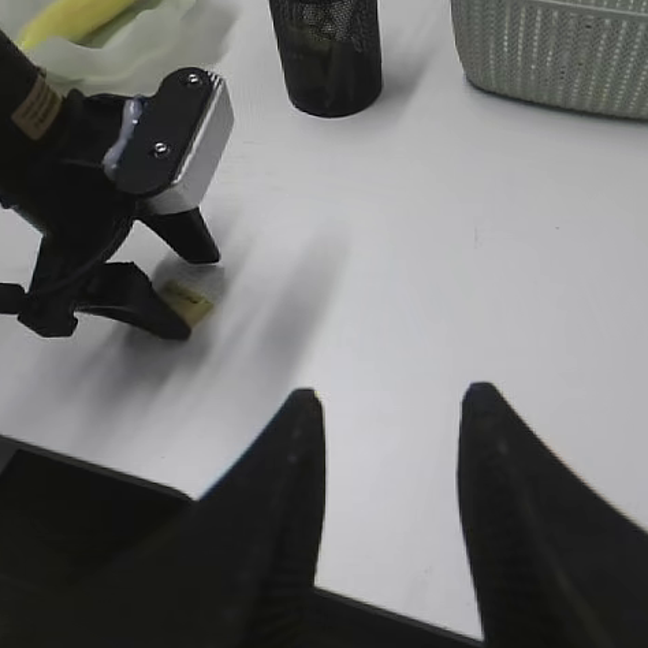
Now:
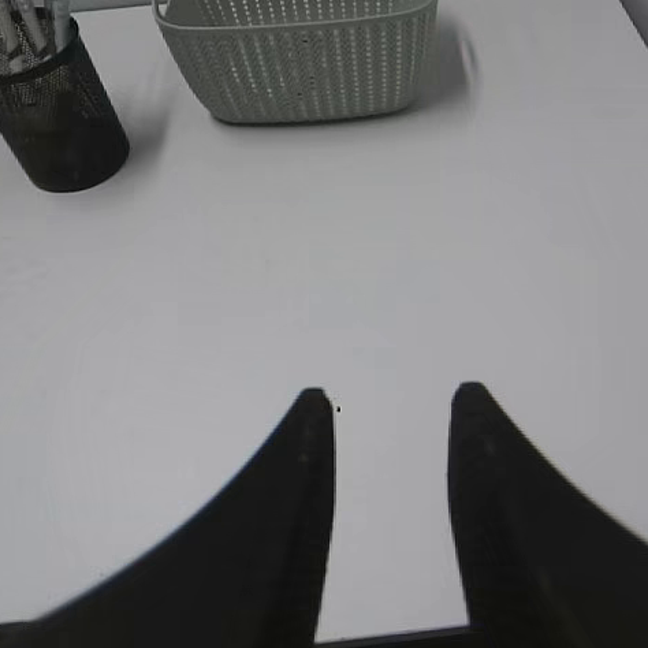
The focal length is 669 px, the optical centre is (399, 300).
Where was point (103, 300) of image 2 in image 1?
[317, 224]
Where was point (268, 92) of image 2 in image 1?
[531, 68]
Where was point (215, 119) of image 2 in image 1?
[468, 82]
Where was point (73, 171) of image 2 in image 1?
[326, 97]
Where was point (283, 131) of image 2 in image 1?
[530, 111]
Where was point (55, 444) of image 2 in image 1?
[240, 341]
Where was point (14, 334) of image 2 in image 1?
[235, 230]
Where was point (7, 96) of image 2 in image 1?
[292, 10]
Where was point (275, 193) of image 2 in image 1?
[503, 170]
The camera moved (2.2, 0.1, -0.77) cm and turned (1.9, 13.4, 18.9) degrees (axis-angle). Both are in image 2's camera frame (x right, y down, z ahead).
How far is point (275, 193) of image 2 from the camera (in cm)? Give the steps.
In image 1: (503, 170)
Lens distortion: small
Corrected for the turn = (503, 170) rotated by (-1.9, -13.4, -18.9) degrees = (305, 192)
Disparity in x = 305 - 275 = 30 px
Pixels from centre = 305 - 399 = -94 px
Depth = (focal length × move right - pixels from centre × move ahead) / disparity = (669 × 2.2 - (-94) × (-0.77)) / 30 = (1471.8 - 72.38) / 30 = 1399.42 / 30 = 46.6 cm
